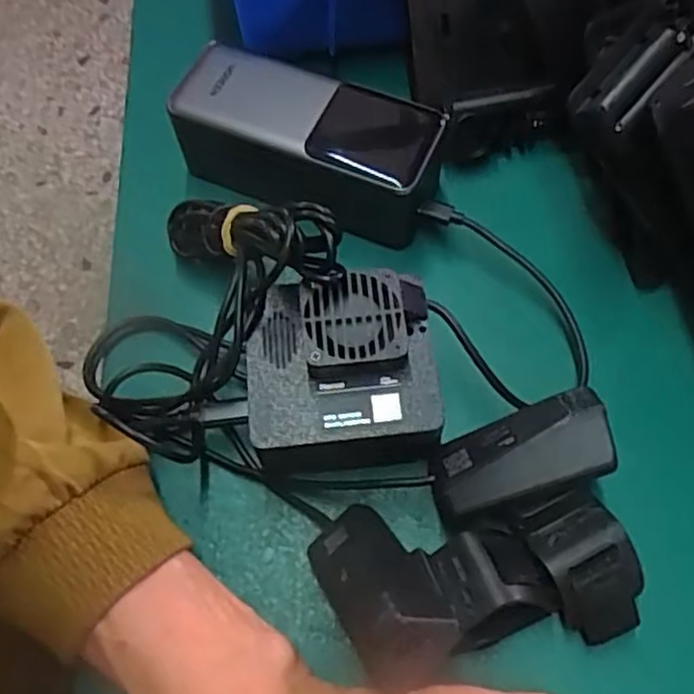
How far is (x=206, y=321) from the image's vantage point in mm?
336

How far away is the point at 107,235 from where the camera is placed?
1.303 metres

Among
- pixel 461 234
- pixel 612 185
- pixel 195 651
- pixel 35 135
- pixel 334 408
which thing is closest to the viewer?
pixel 195 651

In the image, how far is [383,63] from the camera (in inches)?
16.28

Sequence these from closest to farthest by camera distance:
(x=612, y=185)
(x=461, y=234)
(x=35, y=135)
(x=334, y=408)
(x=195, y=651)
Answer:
(x=195, y=651)
(x=334, y=408)
(x=612, y=185)
(x=461, y=234)
(x=35, y=135)

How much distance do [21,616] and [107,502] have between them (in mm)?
49

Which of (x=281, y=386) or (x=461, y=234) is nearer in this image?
(x=281, y=386)

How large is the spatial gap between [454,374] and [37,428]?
18.3cm

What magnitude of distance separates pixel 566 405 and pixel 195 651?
0.158 meters

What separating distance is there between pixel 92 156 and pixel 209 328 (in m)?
1.174

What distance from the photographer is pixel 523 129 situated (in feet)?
1.219

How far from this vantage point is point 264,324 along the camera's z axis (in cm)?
29.2

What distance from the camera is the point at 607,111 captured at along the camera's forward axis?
0.275 metres

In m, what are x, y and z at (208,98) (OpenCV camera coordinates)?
(-0.066, -0.118, 0.332)

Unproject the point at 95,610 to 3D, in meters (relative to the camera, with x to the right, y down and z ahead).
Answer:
(-0.085, 0.089, 0.245)

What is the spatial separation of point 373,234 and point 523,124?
10.3cm

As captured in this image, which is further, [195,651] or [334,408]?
[334,408]

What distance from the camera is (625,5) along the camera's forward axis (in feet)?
0.980

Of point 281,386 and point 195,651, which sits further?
point 281,386

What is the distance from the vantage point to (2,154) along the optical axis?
1394 mm

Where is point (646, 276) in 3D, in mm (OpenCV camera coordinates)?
(147, -35, 338)

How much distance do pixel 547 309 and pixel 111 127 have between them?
1281 mm

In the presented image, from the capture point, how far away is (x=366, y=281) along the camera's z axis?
283 mm
